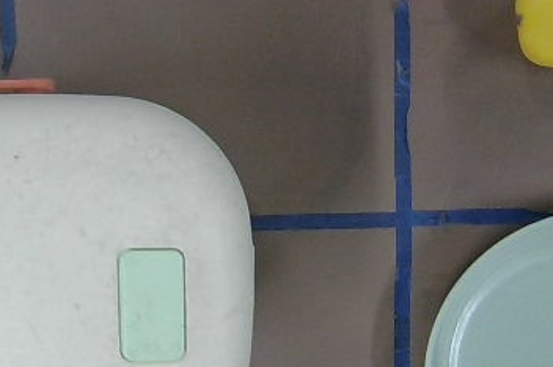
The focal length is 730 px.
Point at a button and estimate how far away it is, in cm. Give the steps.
Location: (150, 273)
Edge pixels: (151, 250), (151, 361)
Size in the image = 361 - 250 = 111 px
Physical size ~ 4.4 cm
Depth = focal length * physical size / size in the image = 730 * 4.4 / 111 = 28.9 cm
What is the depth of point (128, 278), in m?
0.278
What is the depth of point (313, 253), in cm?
46.0
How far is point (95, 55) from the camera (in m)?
0.450
